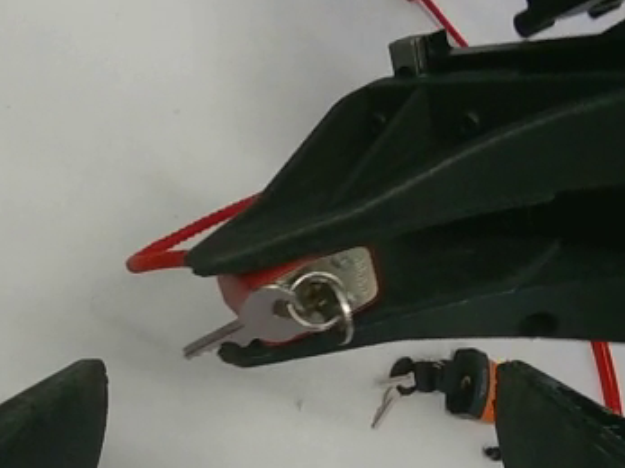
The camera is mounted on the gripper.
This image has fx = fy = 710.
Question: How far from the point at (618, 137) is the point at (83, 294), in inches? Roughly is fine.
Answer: about 10 in

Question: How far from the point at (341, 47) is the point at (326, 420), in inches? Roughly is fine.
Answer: about 10 in

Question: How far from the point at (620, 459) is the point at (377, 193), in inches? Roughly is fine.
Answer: about 4 in

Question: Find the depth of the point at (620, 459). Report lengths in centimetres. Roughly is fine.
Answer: about 9 cm

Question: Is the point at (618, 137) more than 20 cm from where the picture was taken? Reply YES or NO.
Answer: NO

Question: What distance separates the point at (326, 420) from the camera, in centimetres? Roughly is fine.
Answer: about 40 cm

